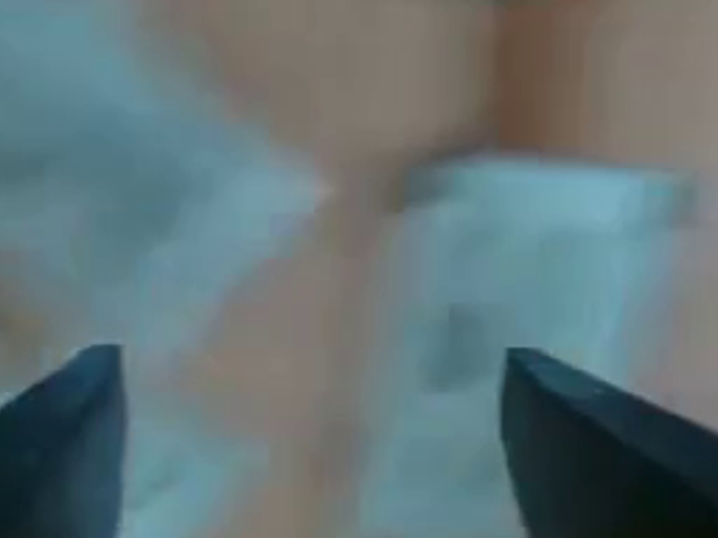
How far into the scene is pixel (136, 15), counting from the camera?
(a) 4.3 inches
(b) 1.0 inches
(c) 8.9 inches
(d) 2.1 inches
a
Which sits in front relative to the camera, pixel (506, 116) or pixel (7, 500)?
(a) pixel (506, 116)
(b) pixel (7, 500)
b
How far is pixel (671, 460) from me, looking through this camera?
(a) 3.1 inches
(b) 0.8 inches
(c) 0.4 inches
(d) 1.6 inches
a
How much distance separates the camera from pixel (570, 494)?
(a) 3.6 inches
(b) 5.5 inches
a
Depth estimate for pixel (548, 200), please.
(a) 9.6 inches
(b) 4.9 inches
b
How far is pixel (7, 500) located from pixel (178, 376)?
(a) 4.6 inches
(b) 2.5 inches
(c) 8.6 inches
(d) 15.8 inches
b
